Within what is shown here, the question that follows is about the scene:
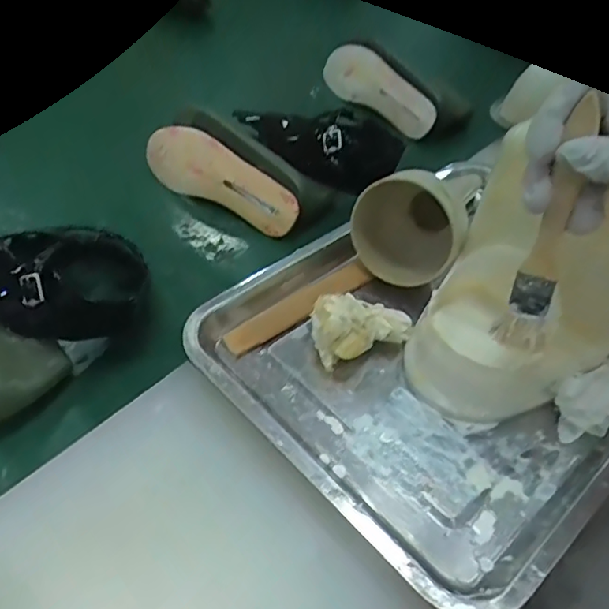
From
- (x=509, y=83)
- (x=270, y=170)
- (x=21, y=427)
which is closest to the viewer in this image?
(x=21, y=427)

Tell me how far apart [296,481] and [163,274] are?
0.940 feet

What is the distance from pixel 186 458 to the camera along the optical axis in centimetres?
36.8

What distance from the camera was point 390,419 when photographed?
41.3cm

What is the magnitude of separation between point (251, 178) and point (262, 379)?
0.869 ft

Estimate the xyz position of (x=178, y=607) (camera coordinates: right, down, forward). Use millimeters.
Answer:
(-69, 166, 319)

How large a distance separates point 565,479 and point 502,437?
0.152 ft

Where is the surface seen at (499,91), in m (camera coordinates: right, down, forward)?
(0.253, -0.277, 0.757)

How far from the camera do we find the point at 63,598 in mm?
319

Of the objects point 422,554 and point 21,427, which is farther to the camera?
point 21,427

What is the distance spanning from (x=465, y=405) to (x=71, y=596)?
0.266 metres

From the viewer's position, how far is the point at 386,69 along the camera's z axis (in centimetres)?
78.6

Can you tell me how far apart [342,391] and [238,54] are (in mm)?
689

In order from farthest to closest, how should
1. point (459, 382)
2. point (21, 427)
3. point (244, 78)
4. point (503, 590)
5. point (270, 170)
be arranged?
point (244, 78) → point (270, 170) → point (21, 427) → point (459, 382) → point (503, 590)

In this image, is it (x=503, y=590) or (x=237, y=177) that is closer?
(x=503, y=590)

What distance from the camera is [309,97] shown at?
86.0cm

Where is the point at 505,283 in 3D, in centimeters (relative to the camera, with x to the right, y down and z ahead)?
(14.4, -1.5, 41.8)

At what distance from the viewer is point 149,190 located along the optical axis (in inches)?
25.89

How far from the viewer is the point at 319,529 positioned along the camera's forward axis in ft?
1.124

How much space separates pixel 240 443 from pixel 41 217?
379mm

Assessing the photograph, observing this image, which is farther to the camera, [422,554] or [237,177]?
[237,177]

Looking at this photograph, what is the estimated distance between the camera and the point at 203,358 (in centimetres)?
41.6

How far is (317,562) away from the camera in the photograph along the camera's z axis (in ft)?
1.091
